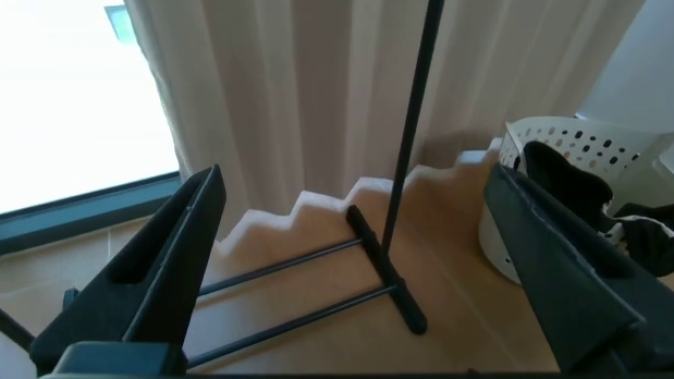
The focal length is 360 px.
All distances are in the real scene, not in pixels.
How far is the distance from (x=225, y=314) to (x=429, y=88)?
80.4 cm

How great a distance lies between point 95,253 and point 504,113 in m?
1.35

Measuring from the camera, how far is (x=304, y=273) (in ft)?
3.17

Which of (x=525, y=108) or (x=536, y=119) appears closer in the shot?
(x=536, y=119)

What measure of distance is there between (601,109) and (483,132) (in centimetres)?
46.0

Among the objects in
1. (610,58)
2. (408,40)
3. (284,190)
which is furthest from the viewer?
(610,58)

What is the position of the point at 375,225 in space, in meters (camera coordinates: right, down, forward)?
(0.118, 0.111, 1.097)

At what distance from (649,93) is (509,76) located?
48.4 centimetres

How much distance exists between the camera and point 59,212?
3.308ft

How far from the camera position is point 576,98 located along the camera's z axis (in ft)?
4.29

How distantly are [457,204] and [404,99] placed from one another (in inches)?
16.20

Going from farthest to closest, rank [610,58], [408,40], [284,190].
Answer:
[610,58] > [284,190] > [408,40]

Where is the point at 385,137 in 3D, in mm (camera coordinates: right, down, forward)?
(148, -156, 1075)

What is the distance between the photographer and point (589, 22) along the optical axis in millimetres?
1087

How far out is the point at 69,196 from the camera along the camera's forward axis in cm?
103.2

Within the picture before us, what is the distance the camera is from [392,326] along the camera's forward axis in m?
0.87

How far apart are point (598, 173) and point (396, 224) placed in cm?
57.1

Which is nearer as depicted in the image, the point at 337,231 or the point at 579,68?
the point at 337,231

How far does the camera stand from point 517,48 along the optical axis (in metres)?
1.03

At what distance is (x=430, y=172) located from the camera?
1274 mm

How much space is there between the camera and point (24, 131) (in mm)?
879

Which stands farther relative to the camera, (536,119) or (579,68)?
(579,68)

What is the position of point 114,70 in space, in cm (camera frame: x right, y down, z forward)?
(-54.8, -29.5, 87.1)
